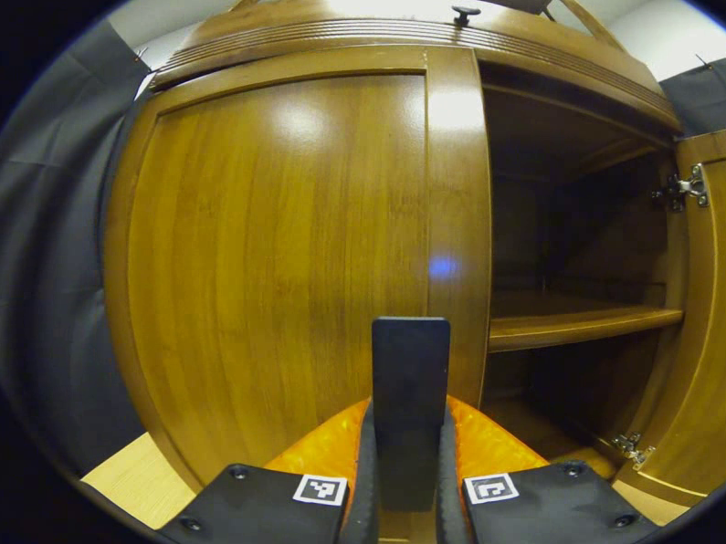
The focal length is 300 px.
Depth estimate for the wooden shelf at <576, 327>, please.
The camera is 7.2 in from the wooden shelf at <576, 327>.
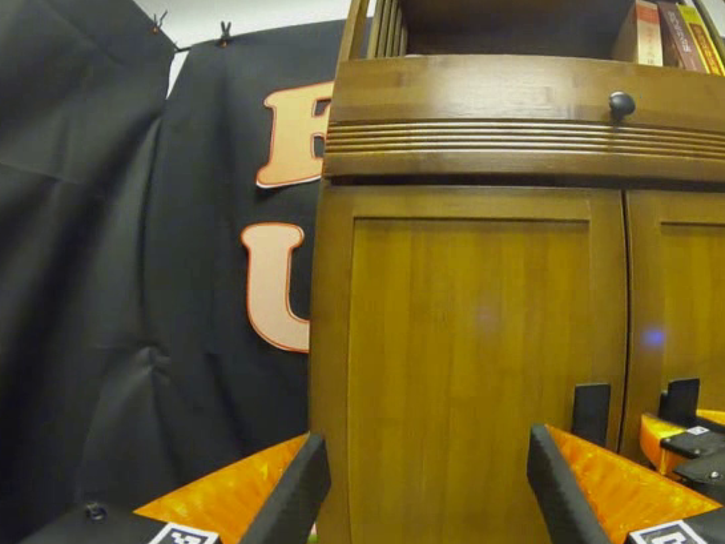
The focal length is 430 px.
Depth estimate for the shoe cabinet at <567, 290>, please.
The camera is 13.9 in from the shoe cabinet at <567, 290>.
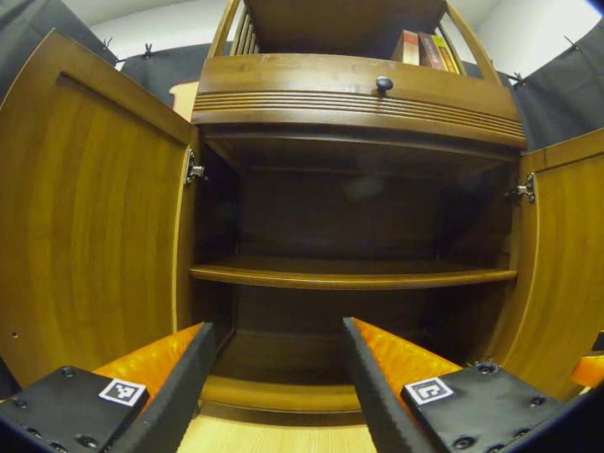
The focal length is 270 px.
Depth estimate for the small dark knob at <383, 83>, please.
The camera is 13.4 in from the small dark knob at <383, 83>.
